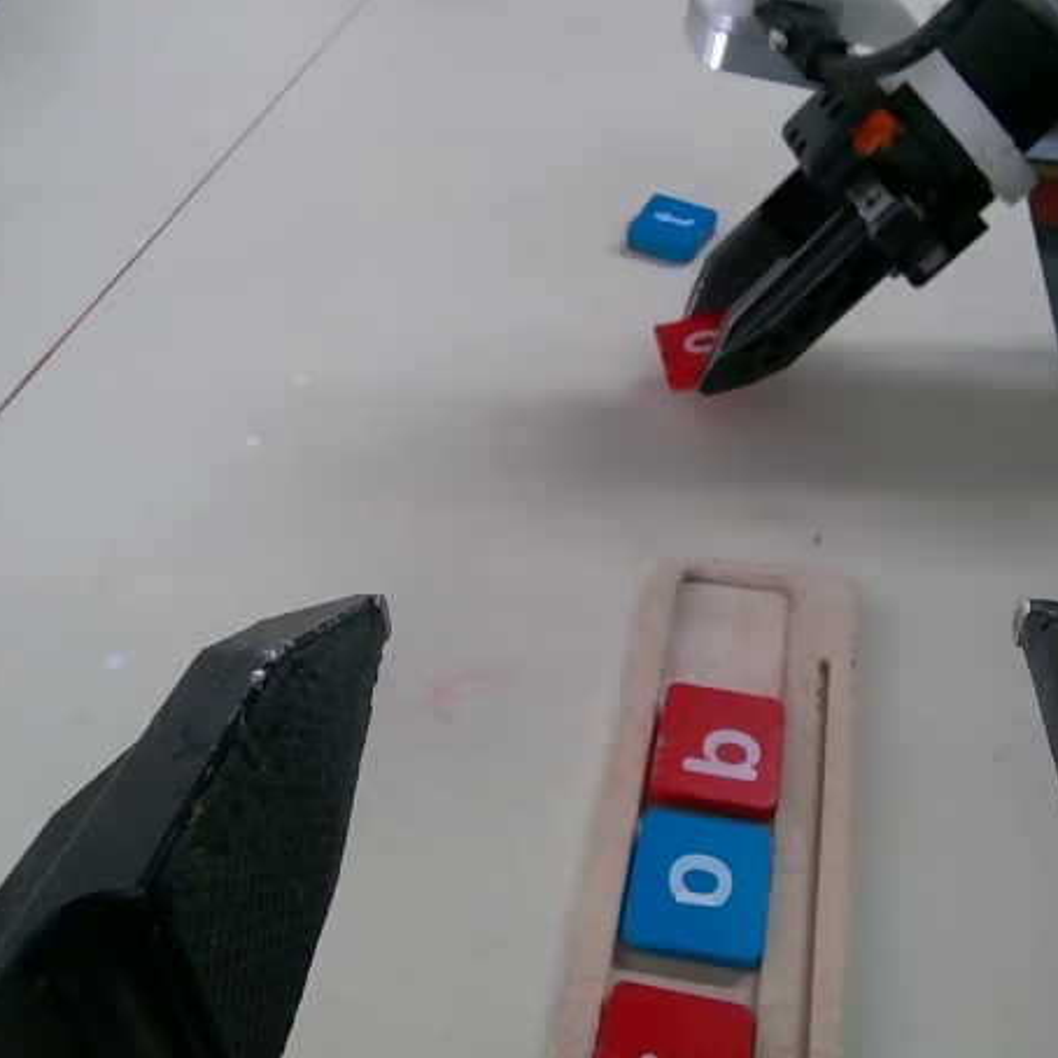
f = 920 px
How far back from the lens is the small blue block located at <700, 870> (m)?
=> Somewhere near 0.206 m.
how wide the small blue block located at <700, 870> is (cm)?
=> 3.0 cm
